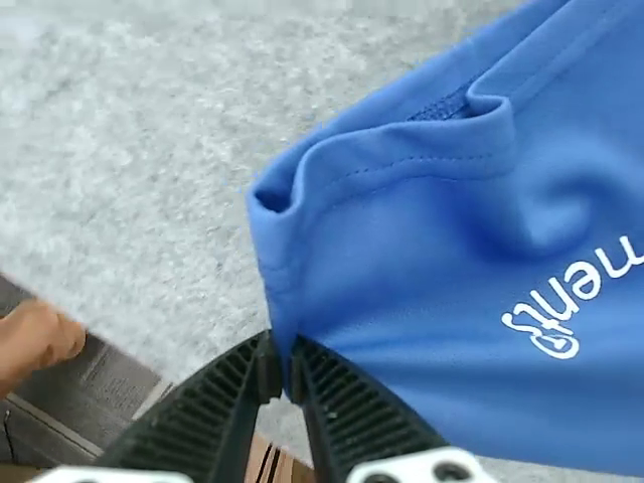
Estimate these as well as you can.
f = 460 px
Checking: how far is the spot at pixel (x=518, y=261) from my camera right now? 0.160 meters from the camera.
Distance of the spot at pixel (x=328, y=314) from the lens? Approximately 0.155 meters.
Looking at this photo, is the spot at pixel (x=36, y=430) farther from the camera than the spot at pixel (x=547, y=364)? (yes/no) yes
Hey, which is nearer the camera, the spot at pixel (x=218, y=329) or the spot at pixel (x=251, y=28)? The spot at pixel (x=251, y=28) is the nearer one.
